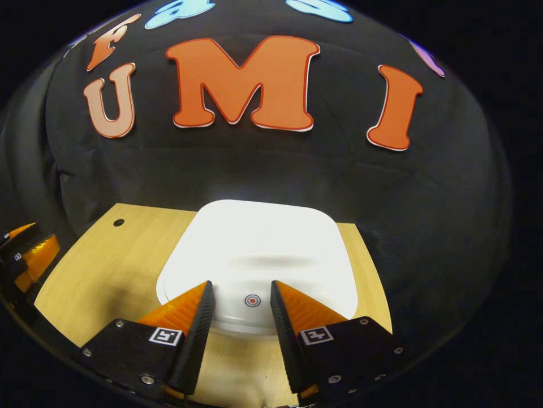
Q: distance camera the spot at <97, 236>
A rough figure will do. Don't use digits.
A: Four hundred fifty-six millimetres.
Q: Distance to the spot at <324, 196> exceeds distance to the spot at <242, 330> by how much? A rough figure will do. Don't use digits.
A: Four hundred forty-seven millimetres.
Q: the depth at the spot at <218, 192>? A rough figure will do. Don't use digits.
A: Five hundred forty-nine millimetres.
Q: Depth of the spot at <210, 172> from the viewer? A rough figure will do. Don't use digits.
A: Four hundred ninety-five millimetres.
